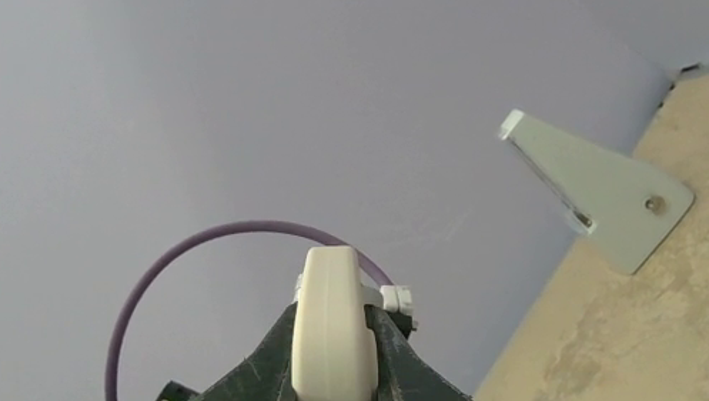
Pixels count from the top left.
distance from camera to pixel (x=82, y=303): 82.4 centimeters.
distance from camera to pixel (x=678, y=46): 82.3 centimeters.
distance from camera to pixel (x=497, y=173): 84.7 centimeters.
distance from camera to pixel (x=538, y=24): 84.6 centimeters.
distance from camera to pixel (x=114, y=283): 82.4 centimeters.
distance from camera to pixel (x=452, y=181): 84.3 centimeters.
